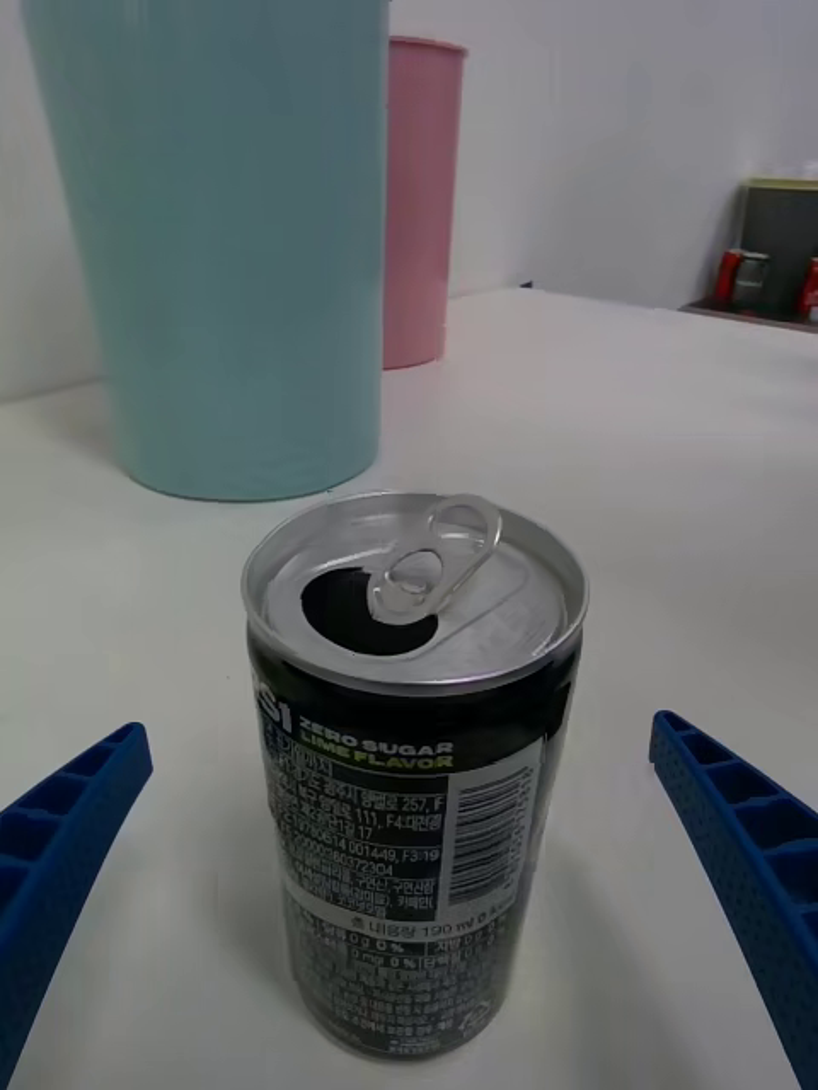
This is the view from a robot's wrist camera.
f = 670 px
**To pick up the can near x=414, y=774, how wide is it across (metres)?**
About 0.047 m.

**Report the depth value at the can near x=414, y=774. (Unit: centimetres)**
9.1 cm or so.

